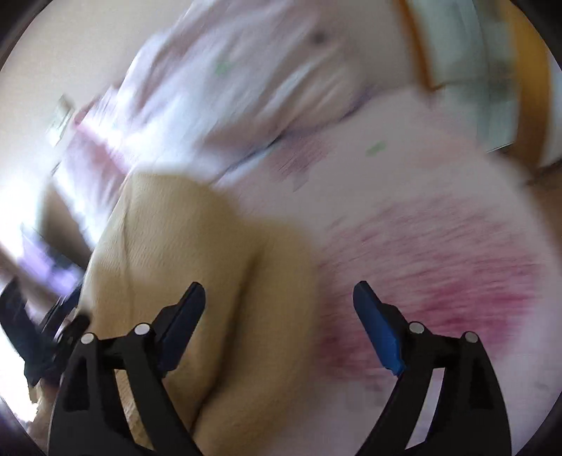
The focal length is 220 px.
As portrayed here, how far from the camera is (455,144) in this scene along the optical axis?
0.655 ft

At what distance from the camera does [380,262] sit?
7.01 inches

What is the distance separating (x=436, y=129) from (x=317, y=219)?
0.749 feet

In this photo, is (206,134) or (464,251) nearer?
(464,251)

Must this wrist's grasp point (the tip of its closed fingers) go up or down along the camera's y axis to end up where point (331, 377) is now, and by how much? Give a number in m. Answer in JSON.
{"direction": "down", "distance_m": 0.082}

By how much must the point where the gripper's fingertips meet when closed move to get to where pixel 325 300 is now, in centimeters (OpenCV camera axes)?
(3.9, 2.7, 5.3)

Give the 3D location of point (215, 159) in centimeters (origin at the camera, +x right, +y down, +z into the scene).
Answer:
(-10.7, -11.4, 33.0)

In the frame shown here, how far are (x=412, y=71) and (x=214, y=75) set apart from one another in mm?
395

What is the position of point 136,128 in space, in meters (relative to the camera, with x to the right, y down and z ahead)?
(-0.242, -0.169, 0.274)

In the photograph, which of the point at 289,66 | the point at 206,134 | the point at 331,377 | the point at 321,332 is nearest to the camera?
the point at 331,377

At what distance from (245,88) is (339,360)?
0.315 meters

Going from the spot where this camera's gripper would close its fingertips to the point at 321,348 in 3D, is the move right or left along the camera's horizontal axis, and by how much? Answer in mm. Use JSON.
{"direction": "right", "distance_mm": 33}

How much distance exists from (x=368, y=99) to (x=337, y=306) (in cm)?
31.7

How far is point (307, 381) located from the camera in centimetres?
14.4

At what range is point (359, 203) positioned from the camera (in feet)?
0.741

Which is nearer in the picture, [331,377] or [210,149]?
[331,377]

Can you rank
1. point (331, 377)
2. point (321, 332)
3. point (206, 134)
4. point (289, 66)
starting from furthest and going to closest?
point (206, 134) → point (289, 66) → point (321, 332) → point (331, 377)

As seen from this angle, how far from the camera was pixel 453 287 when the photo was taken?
5.13 inches

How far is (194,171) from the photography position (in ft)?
1.143

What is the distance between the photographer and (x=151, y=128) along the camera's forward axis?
0.909 ft

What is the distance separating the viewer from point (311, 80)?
24.1 cm

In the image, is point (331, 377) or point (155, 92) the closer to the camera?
point (331, 377)

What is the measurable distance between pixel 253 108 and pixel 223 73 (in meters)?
0.066

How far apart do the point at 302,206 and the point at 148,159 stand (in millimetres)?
303

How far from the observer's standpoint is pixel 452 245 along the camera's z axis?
0.149 m

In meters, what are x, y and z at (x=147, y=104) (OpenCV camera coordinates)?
(-0.197, -0.185, 0.234)

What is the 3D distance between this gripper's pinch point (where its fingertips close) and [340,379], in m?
0.094
